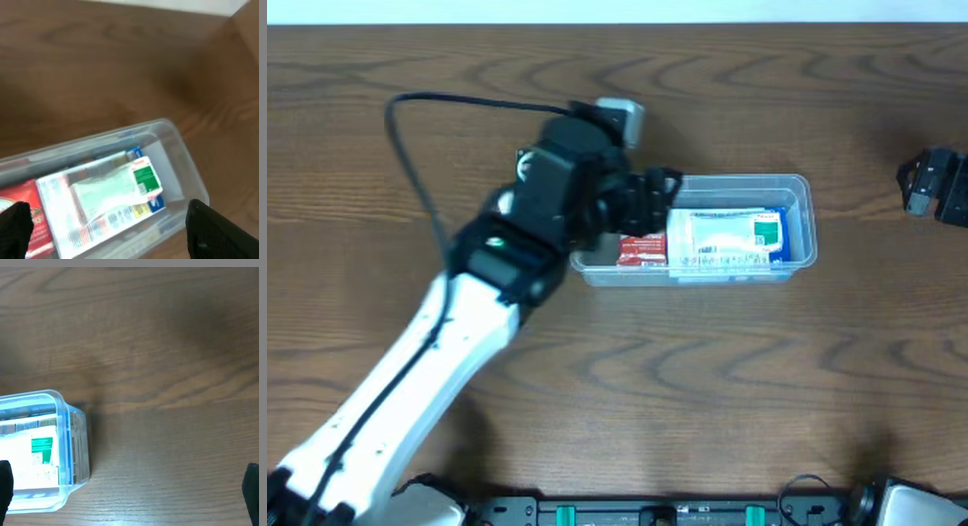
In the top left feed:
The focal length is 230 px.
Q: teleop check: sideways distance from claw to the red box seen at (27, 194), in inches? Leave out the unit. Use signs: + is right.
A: -3.4
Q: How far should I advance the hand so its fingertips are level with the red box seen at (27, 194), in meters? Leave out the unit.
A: 0.137
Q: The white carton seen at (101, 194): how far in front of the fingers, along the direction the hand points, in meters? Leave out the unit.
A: 0.152
